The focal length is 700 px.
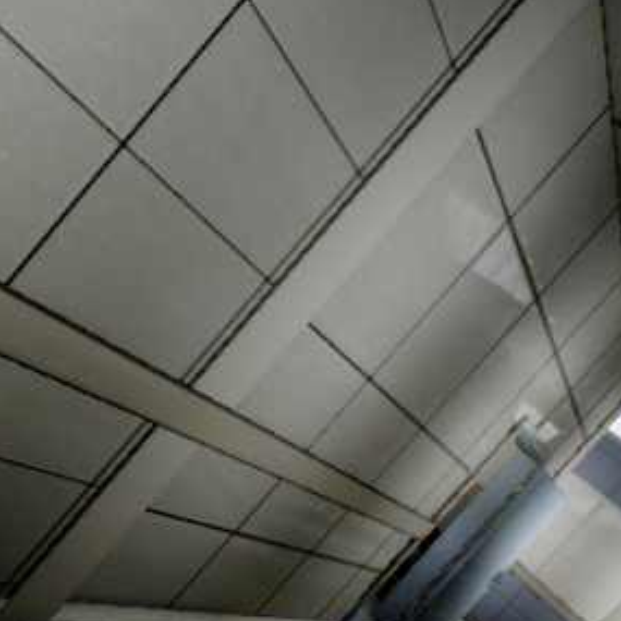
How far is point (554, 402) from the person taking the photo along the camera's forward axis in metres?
5.60

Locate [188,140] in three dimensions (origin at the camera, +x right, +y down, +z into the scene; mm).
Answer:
(-343, -461, 1931)

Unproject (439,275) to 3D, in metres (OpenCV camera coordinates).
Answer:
(0.58, -0.15, 3.28)

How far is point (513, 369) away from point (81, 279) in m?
3.33

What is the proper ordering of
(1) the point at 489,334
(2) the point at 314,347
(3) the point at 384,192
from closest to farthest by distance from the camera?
(3) the point at 384,192
(2) the point at 314,347
(1) the point at 489,334

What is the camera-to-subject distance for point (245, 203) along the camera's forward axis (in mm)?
2202

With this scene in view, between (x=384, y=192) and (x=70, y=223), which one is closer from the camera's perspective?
(x=70, y=223)

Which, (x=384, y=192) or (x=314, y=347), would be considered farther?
(x=314, y=347)

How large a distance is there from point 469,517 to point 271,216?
15.9 feet

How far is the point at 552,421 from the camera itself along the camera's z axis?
5877mm

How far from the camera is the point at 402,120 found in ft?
8.19

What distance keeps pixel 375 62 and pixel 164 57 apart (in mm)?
771

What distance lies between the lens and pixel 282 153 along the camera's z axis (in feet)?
7.21

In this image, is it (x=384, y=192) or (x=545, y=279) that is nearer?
(x=384, y=192)

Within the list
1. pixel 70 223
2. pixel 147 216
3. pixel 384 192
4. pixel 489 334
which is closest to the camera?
pixel 70 223

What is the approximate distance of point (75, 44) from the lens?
158 centimetres

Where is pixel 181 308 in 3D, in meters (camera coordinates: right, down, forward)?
(-0.43, 0.00, 2.26)

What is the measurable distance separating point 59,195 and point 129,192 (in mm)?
202

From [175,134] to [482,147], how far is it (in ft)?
4.90

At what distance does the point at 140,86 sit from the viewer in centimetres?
175

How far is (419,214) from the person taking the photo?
9.51ft

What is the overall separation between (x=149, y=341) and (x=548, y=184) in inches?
86.1

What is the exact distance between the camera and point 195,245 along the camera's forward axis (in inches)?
84.7
